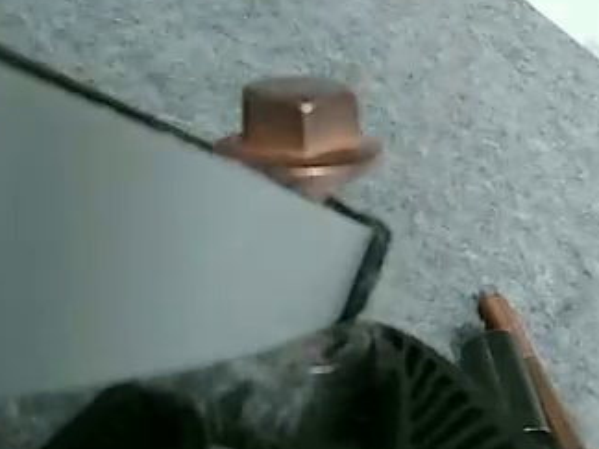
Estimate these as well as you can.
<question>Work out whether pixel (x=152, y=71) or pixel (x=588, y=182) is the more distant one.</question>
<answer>pixel (x=588, y=182)</answer>
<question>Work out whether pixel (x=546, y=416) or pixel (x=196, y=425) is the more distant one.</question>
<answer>pixel (x=546, y=416)</answer>
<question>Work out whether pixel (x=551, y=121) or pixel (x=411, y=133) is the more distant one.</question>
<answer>pixel (x=551, y=121)</answer>
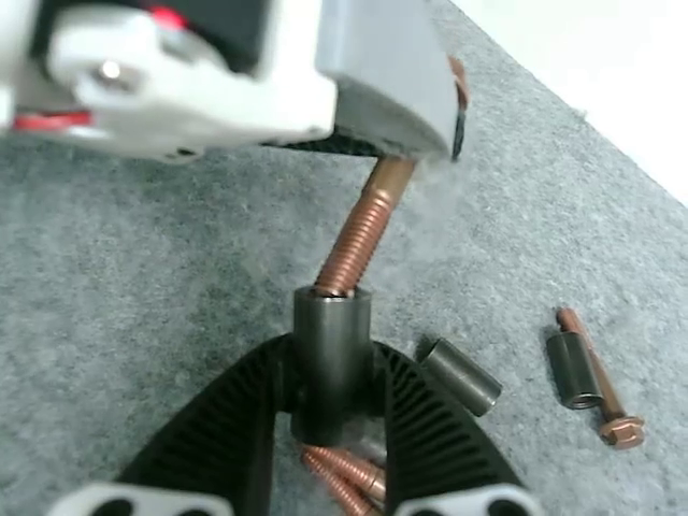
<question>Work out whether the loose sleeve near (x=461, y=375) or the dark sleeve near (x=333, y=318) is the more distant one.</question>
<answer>the loose sleeve</answer>
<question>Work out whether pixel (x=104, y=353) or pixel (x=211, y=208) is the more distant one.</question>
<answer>pixel (x=211, y=208)</answer>
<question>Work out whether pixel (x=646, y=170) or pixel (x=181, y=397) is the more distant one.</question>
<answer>pixel (x=646, y=170)</answer>
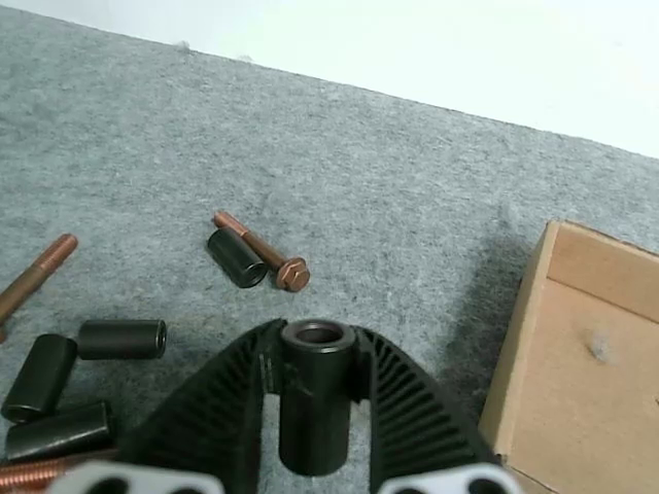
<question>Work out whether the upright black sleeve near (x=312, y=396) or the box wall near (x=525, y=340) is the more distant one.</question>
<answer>the box wall</answer>
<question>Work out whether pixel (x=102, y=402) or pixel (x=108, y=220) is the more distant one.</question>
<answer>pixel (x=108, y=220)</answer>
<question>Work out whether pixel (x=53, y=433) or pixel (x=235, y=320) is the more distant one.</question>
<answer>pixel (x=235, y=320)</answer>
